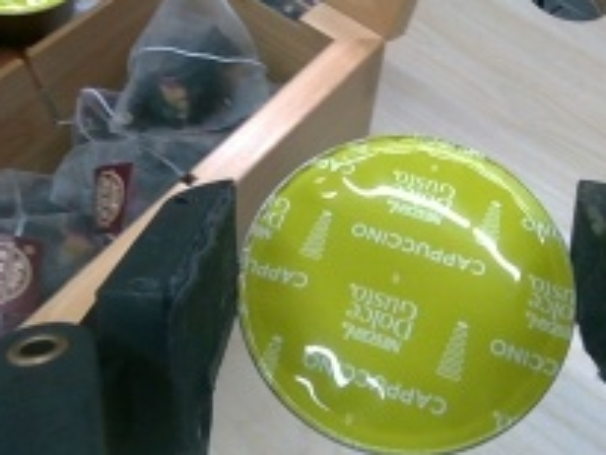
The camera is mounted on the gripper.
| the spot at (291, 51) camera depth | 9 in |
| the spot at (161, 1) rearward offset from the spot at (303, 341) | 6 in |
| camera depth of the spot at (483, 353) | 3 in |
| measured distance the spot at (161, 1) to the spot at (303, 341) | 7 in |
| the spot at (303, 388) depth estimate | 3 in |
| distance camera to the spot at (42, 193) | 8 in |
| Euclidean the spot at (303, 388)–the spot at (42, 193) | 5 in |
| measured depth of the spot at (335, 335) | 3 in |
